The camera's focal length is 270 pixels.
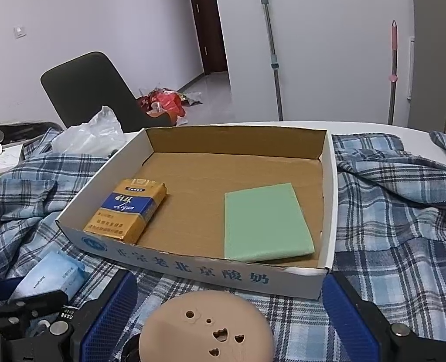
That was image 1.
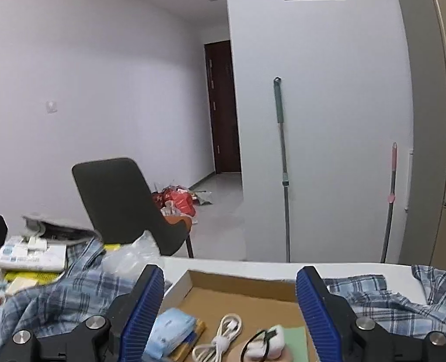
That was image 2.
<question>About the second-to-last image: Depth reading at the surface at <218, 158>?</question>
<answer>The depth of the surface at <218, 158> is 33.2 centimetres.</answer>
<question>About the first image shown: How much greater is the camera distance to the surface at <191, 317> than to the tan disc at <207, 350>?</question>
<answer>Measured from the camera, the surface at <191, 317> sits behind the tan disc at <207, 350> by 2.4 centimetres.</answer>
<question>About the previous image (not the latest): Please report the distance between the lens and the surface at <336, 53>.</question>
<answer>The depth of the surface at <336, 53> is 108.6 centimetres.</answer>
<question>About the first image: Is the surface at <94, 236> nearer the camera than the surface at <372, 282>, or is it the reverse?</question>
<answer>Measured from the camera, the closer of the surface at <94, 236> and the surface at <372, 282> is the surface at <372, 282>.</answer>
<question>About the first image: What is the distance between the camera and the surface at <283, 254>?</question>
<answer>The distance from the camera to the surface at <283, 254> is 19.3 centimetres.</answer>
